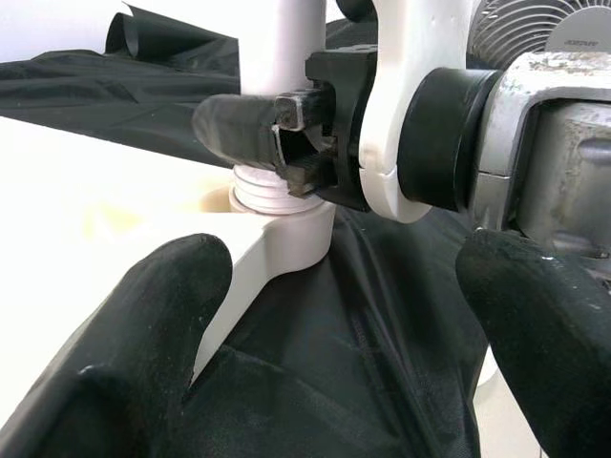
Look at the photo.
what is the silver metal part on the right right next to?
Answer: it's next to a black cylindrical section.
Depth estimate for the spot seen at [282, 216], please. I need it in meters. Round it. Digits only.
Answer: 0.16
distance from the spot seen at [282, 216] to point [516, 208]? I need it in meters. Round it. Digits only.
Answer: 0.09
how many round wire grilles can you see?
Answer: there's one, partly cut off in the top right corner.
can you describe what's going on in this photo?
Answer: a close-up shows a black clamp-like mechanism with white and silver parts in front of a white upright post. shiny black sheeting is draped behind and below it, and the left side is very bright and washed out. two dark gripper fingers poke in from the lower corners.
